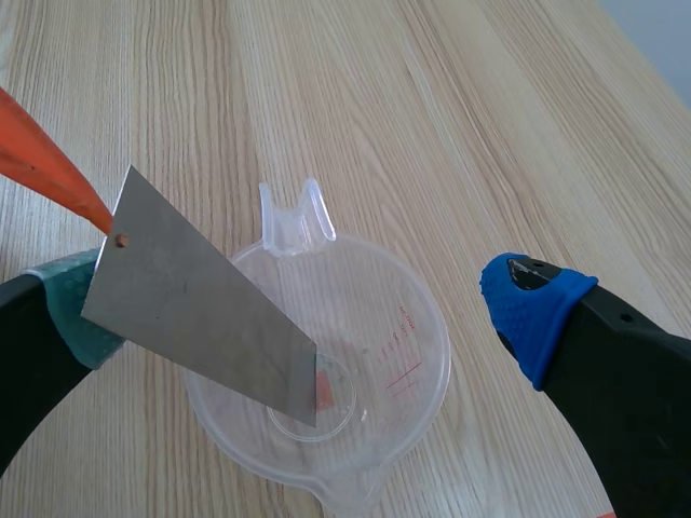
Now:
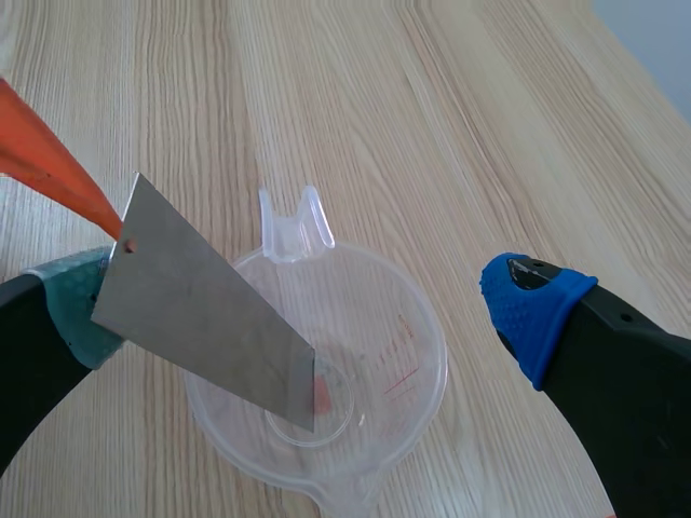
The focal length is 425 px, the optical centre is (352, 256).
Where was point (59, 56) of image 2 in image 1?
[57, 51]
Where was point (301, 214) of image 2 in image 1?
[302, 207]
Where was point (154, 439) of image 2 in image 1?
[155, 435]
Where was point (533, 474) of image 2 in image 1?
[538, 469]
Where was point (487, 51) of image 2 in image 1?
[489, 42]
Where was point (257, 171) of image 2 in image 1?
[257, 164]
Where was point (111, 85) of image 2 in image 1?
[110, 80]
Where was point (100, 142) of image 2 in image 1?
[99, 137]
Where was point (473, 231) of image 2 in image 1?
[476, 224]
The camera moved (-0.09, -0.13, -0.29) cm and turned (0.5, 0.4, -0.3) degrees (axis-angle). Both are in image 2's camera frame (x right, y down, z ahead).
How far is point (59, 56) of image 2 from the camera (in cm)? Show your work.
In image 1: (57, 51)
Lens distortion: small
Without the rotation = (57, 51) rotated by (-0.5, -0.4, 0.3) degrees = (55, 53)
Shift in x = 55 − 59 = -4 px, too small to triangulate
Depth by eye ≈ 32.8 cm
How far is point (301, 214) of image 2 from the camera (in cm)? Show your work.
In image 1: (302, 207)
Lens distortion: small
Without the rotation = (302, 207) rotated by (-0.5, -0.4, 0.3) degrees = (299, 210)
Shift in y = 210 − 214 = -4 px, too small to triangulate
Depth by eye ≈ 28.1 cm
